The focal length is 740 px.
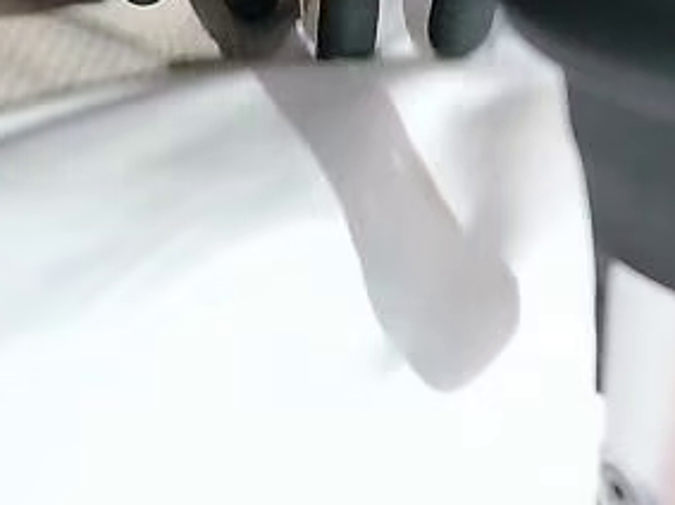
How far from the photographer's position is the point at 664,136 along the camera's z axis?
7.5cm

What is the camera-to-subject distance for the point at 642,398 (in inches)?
4.06

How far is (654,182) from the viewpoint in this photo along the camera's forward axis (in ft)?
0.260

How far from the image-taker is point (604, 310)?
0.101m

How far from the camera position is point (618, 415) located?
11.0 cm
